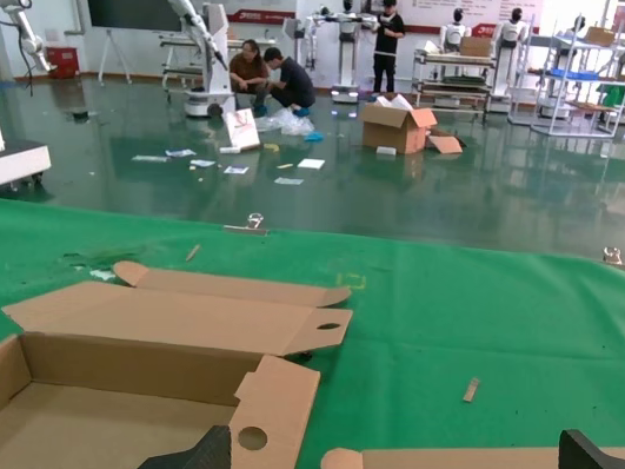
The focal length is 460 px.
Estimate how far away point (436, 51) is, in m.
5.120
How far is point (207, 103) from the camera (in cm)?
460.2
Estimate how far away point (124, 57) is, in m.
5.709
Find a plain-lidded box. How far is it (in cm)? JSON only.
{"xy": [394, 127], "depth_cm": 403.1}
